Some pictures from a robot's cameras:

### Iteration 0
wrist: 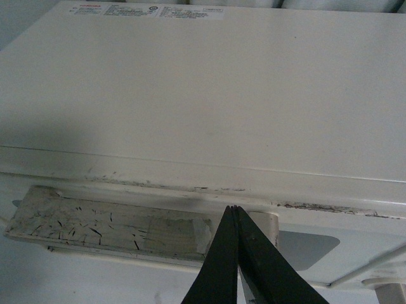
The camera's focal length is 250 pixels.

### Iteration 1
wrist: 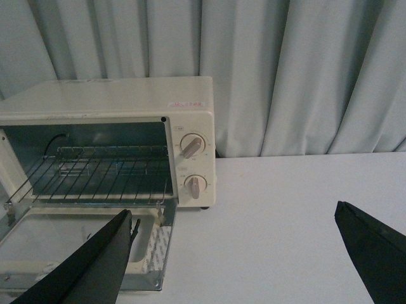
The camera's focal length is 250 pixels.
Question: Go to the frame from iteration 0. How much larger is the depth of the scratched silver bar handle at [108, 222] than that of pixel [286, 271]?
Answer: 57 mm

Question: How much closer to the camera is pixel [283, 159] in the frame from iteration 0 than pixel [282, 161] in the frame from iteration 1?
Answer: 479 mm

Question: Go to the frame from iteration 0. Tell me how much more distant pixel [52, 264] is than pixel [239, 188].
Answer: 168 mm

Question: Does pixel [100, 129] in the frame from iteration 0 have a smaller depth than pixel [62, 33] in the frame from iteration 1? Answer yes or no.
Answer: yes

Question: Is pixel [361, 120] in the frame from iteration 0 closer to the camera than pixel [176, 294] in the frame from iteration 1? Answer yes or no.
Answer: yes

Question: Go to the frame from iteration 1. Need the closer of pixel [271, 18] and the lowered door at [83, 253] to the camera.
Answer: the lowered door at [83, 253]

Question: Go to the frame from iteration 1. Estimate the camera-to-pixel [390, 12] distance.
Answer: 432 mm

